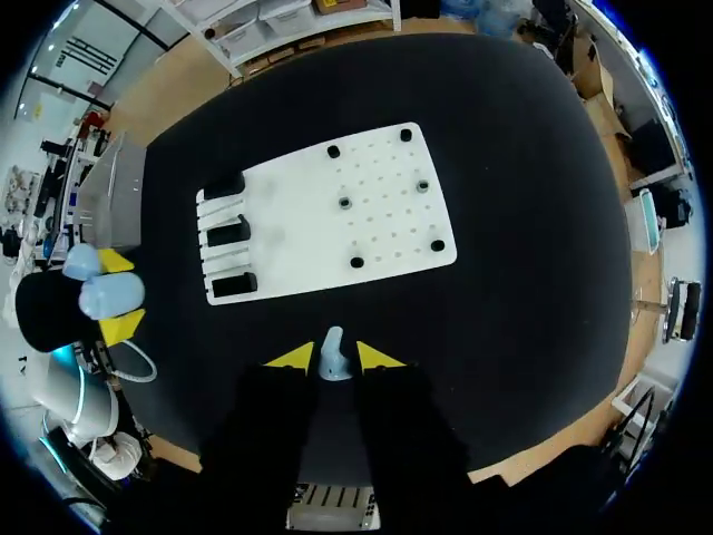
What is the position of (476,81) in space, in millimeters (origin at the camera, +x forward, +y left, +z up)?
(208, -178, 238)

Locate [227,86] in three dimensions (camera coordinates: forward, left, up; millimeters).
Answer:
(1180, 815, 1231)

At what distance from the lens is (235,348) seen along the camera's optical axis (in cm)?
26.6

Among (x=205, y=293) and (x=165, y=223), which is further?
(x=165, y=223)

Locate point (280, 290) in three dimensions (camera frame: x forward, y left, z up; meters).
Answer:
(0.249, 0.068, -0.033)

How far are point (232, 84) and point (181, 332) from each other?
5.567 ft

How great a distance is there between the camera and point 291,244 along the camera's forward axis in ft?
0.806

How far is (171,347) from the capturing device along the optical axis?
293 mm

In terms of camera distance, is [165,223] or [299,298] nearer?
[299,298]

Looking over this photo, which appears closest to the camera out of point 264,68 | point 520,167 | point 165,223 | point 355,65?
point 520,167

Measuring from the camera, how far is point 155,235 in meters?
0.302

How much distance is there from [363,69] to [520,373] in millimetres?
435

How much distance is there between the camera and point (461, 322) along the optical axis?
21.7 cm

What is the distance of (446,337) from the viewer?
220mm

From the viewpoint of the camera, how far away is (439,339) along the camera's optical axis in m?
0.221

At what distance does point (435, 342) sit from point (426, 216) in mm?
129

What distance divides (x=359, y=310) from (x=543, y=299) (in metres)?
0.218

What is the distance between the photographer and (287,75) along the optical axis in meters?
0.259

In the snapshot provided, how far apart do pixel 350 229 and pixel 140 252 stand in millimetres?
382

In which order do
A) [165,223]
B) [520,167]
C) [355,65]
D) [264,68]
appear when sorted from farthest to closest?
[264,68] > [165,223] > [355,65] > [520,167]

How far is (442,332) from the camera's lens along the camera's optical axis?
22.0 cm

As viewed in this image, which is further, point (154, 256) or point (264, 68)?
point (264, 68)

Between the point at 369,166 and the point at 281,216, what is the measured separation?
0.108m
